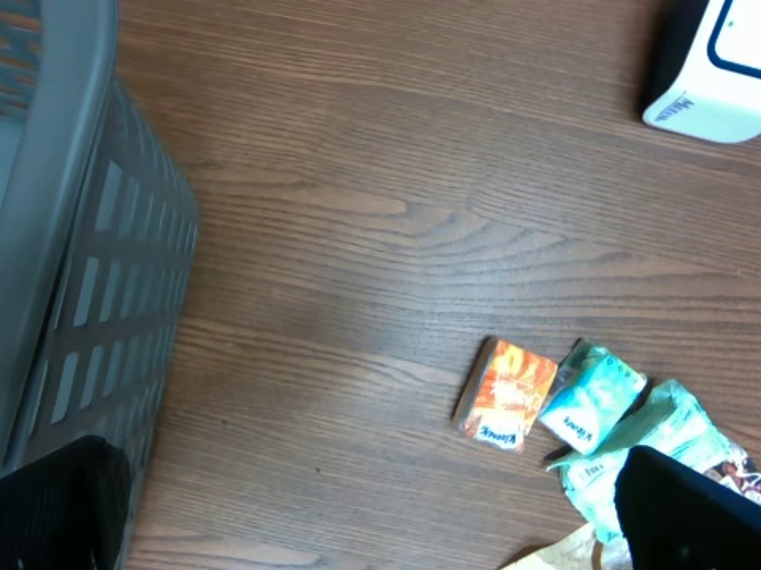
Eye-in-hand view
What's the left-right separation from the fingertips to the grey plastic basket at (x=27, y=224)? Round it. left: 8 centimetres
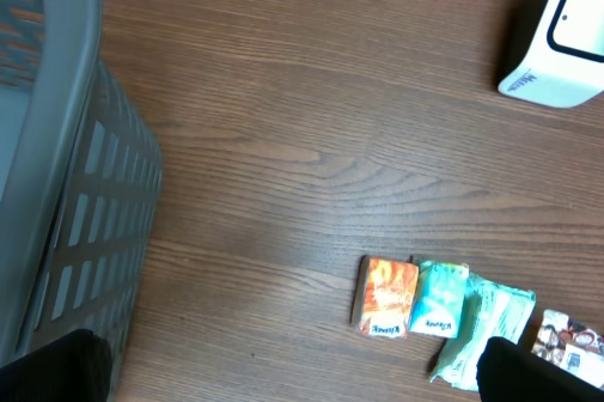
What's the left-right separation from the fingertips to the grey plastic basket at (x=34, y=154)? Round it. left: 8 centimetres
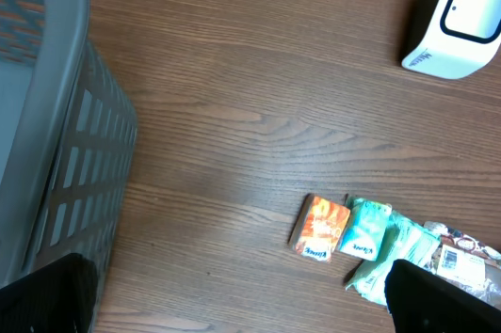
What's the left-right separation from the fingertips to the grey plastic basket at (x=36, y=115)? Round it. left: 8 centimetres
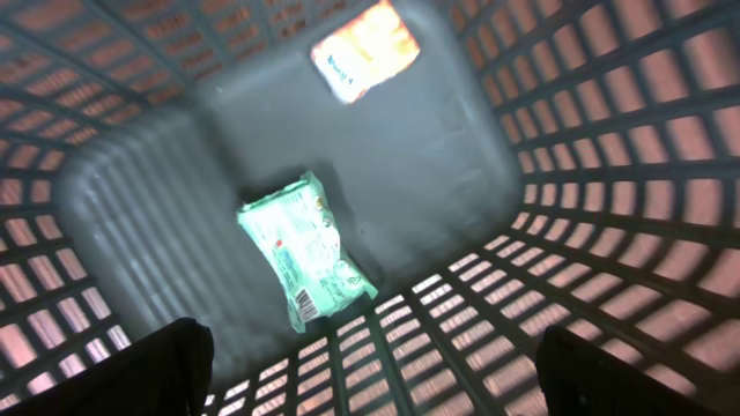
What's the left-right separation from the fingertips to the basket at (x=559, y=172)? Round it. right: 14 centimetres
